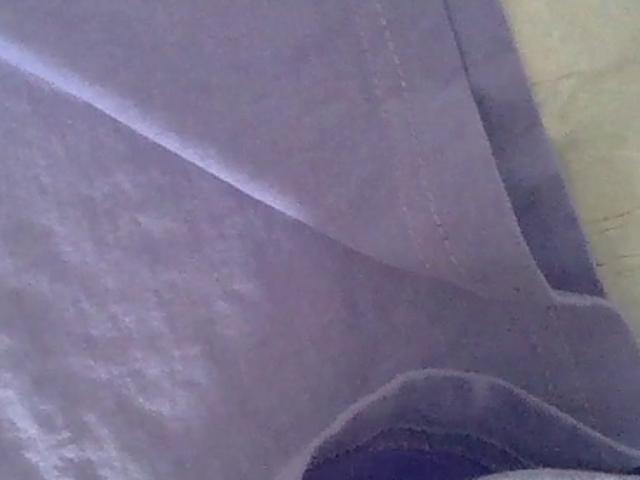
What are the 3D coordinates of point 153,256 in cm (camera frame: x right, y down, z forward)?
(-4.7, 0.5, 19.2)

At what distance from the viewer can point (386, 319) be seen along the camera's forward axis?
6.81 inches

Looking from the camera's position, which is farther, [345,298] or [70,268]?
[70,268]

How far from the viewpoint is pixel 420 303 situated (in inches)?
6.69

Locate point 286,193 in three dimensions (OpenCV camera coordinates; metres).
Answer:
(-0.009, -0.012, 0.178)

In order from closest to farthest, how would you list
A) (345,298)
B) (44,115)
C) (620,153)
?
(620,153) < (345,298) < (44,115)

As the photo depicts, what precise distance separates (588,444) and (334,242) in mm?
76

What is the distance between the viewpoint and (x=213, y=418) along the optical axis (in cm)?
19.0

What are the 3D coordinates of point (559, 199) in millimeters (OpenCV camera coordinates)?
(54, -9, 158)

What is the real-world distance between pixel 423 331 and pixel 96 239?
98mm

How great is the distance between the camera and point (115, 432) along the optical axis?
0.20 metres

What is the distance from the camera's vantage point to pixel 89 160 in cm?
19.6

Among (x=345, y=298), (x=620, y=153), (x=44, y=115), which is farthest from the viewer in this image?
(x=44, y=115)

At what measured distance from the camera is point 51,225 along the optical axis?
202mm

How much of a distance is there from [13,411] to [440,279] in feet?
0.47

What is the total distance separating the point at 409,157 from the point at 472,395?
59 millimetres

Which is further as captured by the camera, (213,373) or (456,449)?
(213,373)

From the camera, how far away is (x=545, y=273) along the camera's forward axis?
16.0 centimetres

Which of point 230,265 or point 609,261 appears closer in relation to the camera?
point 609,261

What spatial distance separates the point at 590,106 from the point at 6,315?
0.18m

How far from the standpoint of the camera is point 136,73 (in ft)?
0.62

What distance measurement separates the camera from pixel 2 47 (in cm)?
20.2
